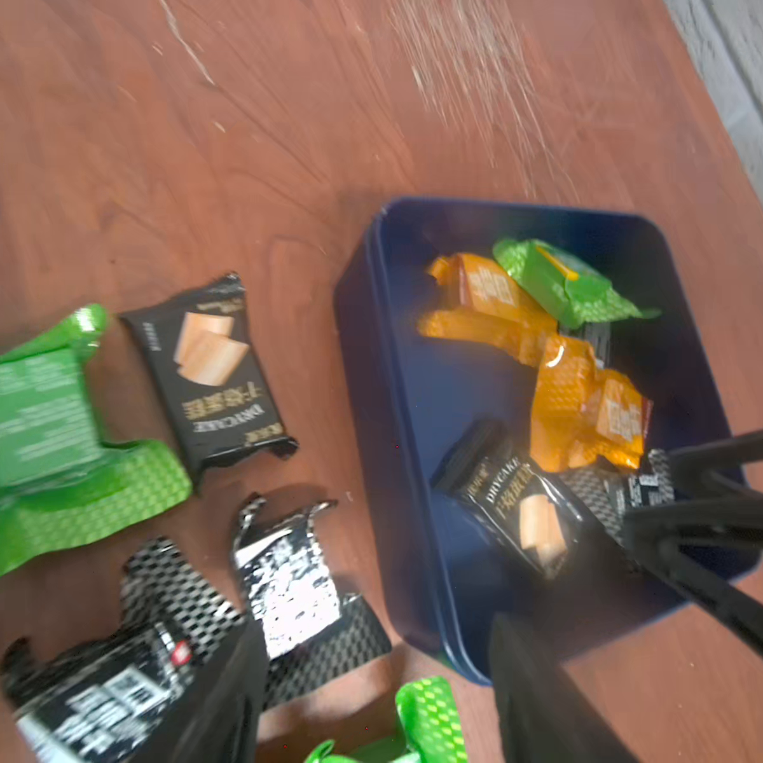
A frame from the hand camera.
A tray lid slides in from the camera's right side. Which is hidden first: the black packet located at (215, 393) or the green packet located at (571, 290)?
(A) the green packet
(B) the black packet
(A)
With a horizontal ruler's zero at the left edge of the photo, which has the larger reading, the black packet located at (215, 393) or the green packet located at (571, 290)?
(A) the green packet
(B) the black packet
(A)
